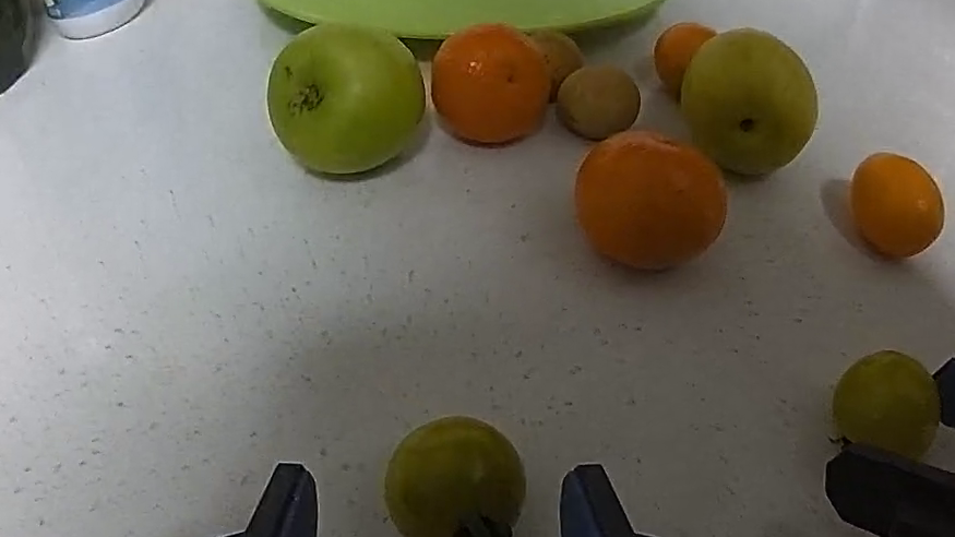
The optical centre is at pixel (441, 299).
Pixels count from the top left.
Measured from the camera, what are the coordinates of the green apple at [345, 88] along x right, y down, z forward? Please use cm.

(-2.7, -6.4, 18.7)

